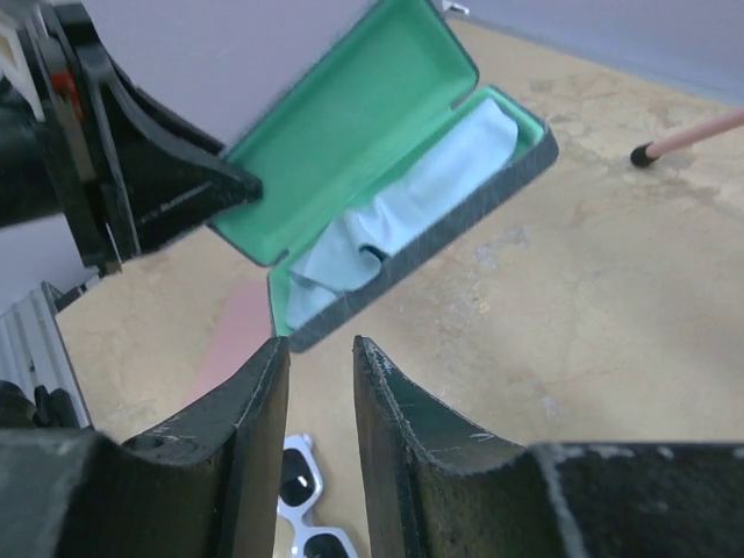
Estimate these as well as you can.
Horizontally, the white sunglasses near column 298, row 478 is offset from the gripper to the left.
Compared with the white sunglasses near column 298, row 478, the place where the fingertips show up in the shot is higher.
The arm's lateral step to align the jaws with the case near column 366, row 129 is 2.6 cm right.
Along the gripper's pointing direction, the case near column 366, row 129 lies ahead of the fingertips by 16.0 cm.
